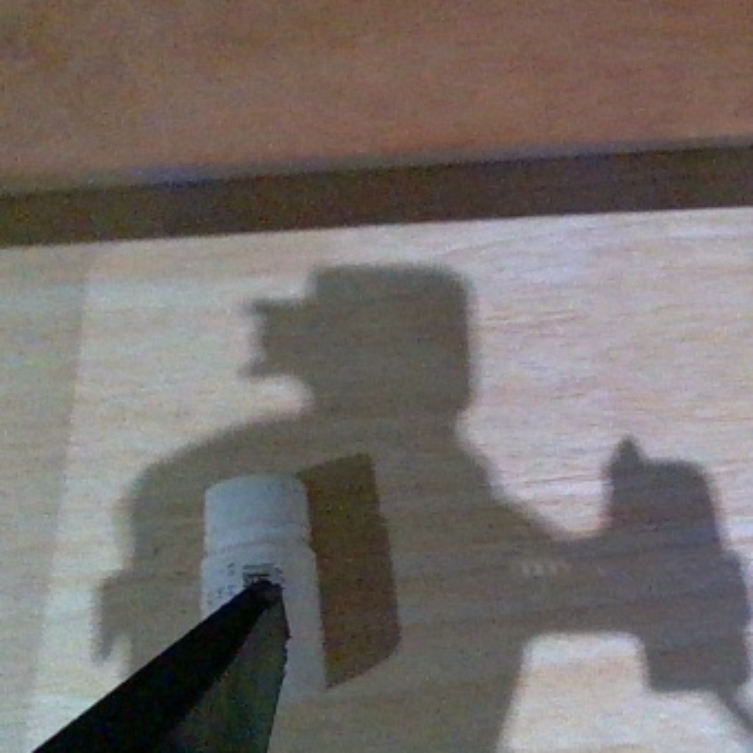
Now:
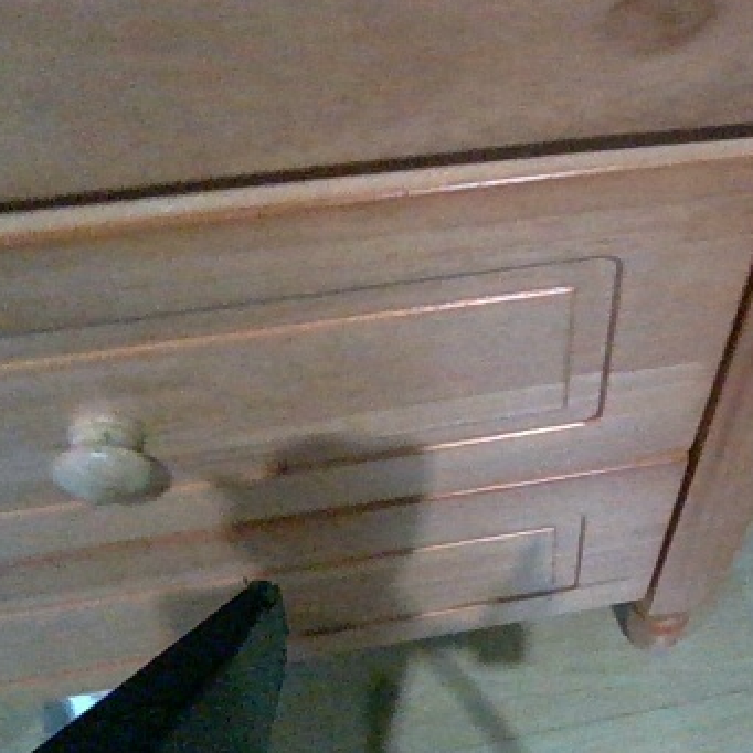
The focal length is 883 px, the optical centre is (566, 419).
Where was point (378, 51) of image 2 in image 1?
out of view
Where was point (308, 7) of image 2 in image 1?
out of view
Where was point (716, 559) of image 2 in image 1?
out of view
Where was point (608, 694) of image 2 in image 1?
out of view
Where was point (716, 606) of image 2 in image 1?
out of view
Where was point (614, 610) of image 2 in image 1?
out of view
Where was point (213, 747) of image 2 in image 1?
on the gripper
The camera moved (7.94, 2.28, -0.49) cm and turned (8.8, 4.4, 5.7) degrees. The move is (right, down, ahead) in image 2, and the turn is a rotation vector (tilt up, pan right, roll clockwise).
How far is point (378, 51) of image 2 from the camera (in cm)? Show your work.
Same point in image 1: out of view, so can't triangulate
Estimated depth ~ 17.3 cm
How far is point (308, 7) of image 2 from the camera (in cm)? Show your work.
Same point in image 1: out of view, so can't triangulate
Estimated depth ~ 16.2 cm
